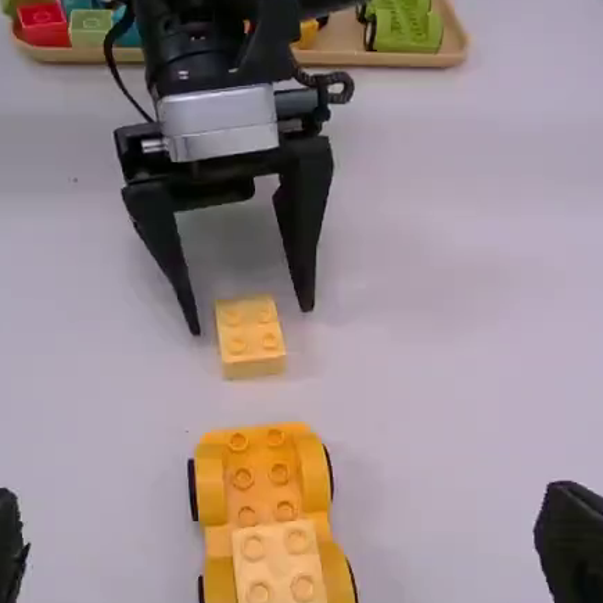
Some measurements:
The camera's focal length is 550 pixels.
The gripper needs to line up with the studded yellow car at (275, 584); what side-to-side move does that take? I need it in mm. Roughly is fine. Answer: 2 millimeters left
How far in the gripper's pointing direction does the block at (247, 325) lie beyond the fingertips? I need it in mm. Roughly is fine. Answer: About 176 millimeters
Does the hand's line of travel pass the block at (247, 325) at a distance of 30 millimeters or less? Write 1 for yes and 0 for no. Answer: 0
How far past the fingertips, in the pointing direction, is the studded yellow car? I need it in mm. Roughly is fine. Answer: About 62 millimeters
Which direction, up or down in its own view, must the hand go to point right at the studded yellow car? Answer: Down
